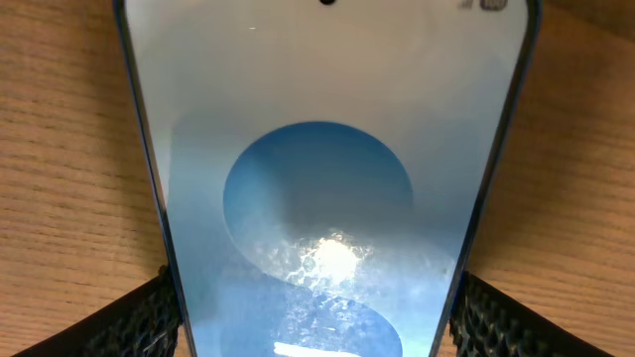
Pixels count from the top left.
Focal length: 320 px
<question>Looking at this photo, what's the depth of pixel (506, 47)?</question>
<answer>approximately 62 millimeters</answer>
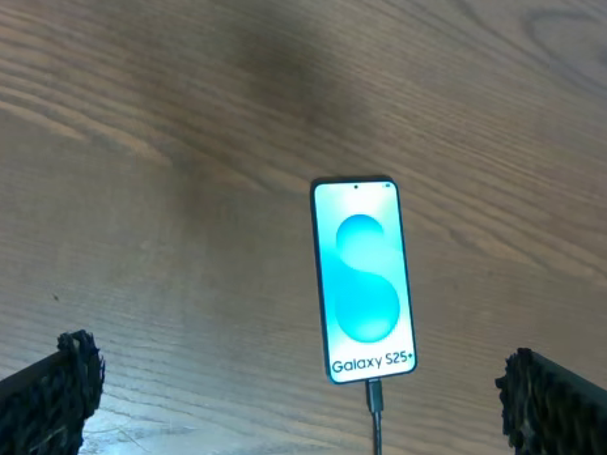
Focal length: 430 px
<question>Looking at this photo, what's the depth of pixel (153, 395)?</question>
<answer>approximately 295 millimeters</answer>
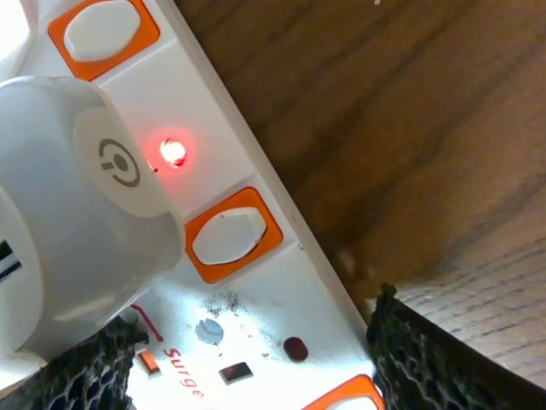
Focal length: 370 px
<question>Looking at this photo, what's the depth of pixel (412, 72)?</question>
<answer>approximately 93 millimeters</answer>
